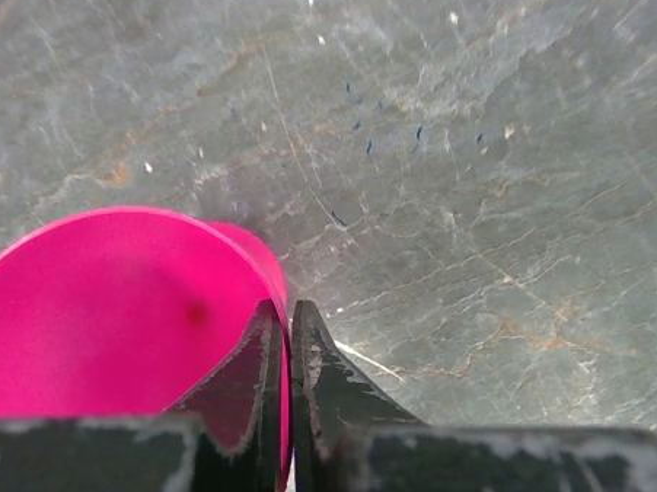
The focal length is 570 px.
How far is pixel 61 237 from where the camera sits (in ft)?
0.490

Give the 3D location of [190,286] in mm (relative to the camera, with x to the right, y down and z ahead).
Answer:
(-43, 12, 176)

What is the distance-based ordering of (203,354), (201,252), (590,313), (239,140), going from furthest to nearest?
(239,140) → (590,313) → (203,354) → (201,252)

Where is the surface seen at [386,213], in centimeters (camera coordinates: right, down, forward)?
(3.1, -1.8, 31.1)

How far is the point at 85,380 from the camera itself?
0.166 meters

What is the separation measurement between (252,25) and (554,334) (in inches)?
9.29

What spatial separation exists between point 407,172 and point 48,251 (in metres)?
0.203

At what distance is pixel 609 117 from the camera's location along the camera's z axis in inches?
11.75

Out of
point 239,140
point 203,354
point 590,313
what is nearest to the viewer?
point 203,354

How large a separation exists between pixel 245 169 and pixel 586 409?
0.220 meters

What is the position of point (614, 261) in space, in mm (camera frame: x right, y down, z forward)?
(145, 8, 296)

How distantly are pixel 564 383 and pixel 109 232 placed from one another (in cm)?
24.2

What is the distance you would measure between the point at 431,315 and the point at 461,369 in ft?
0.104

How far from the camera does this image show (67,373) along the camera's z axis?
0.532 ft

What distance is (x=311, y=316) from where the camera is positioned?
12.8 centimetres

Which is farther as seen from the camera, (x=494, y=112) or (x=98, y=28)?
(x=98, y=28)

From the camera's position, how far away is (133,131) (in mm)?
330

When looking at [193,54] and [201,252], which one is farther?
[193,54]

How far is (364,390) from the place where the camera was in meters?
0.088

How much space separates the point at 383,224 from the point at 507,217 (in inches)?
2.54

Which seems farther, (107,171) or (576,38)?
(107,171)

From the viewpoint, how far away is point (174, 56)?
328 millimetres

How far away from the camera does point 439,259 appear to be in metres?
0.307
